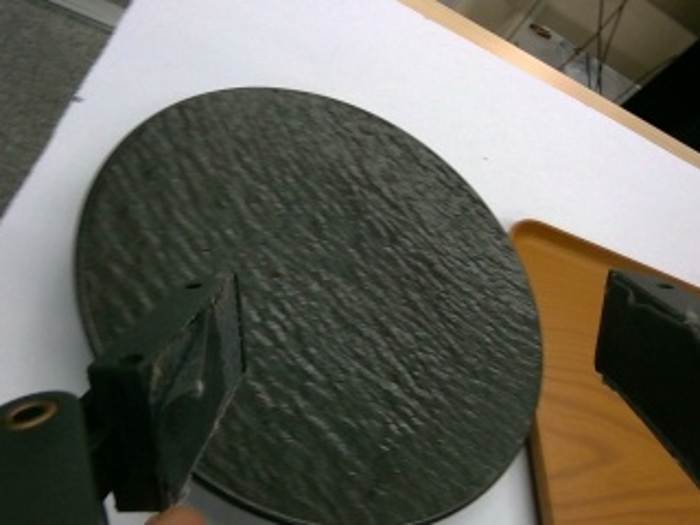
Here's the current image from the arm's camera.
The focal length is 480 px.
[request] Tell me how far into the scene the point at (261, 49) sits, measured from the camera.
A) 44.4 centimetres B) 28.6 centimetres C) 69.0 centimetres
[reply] B) 28.6 centimetres
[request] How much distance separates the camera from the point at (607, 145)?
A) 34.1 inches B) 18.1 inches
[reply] B) 18.1 inches
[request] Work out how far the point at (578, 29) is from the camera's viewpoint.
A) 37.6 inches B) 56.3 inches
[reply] B) 56.3 inches
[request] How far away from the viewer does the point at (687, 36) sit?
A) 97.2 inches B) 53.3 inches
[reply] B) 53.3 inches
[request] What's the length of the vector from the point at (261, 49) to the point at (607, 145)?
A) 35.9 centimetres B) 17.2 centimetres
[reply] A) 35.9 centimetres
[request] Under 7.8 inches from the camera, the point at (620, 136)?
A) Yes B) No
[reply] B) No
